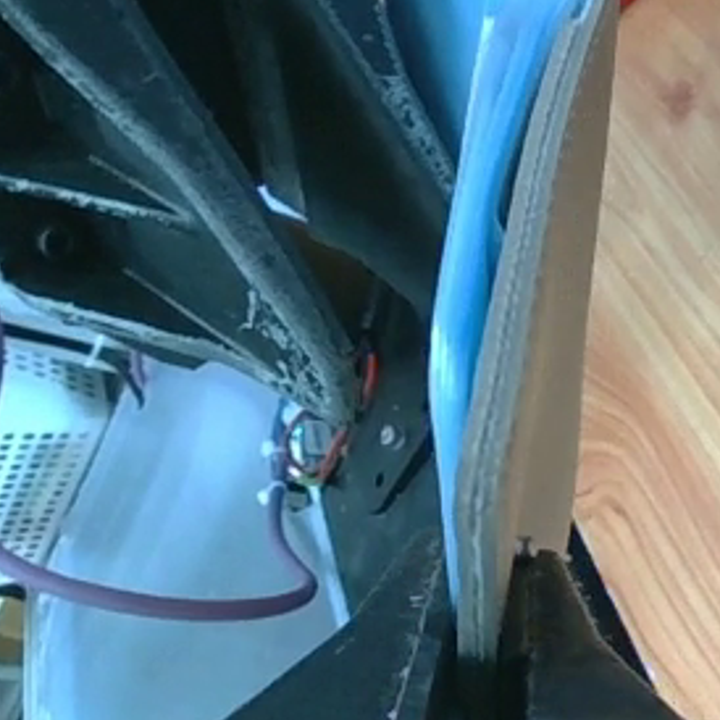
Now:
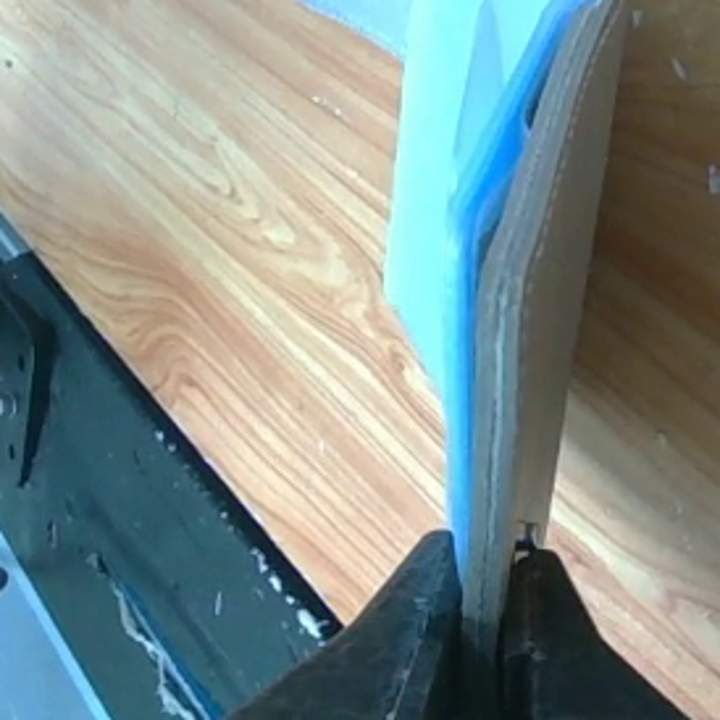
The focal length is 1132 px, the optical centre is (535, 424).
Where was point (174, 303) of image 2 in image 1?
[627, 427]
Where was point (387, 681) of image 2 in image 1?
on the gripper
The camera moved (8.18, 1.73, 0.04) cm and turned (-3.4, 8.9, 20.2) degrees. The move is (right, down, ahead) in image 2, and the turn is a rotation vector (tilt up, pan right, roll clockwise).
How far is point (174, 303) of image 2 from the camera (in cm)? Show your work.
Same point in image 1: (627, 427)
Lens distortion: small
With the camera's turn undone = (627, 427) rotated by (3.4, -8.9, -20.2) degrees = (438, 360)
Parallax in x = 438 - 174 = 264 px
Pixels from centre = 438 - 535 = -97 px
Depth = (focal length * move right - pixels from centre * move ahead) / parallax = (1132 * 8.18 - (-97) * 0.04) / 264 = (9259.76 - (-3.88)) / 264 = 9263.64 / 264 = 35.1 cm
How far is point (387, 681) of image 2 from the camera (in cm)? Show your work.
Same point in image 1: it moves with the camera, so can't triangulate
Estimated depth: about 9.4 cm
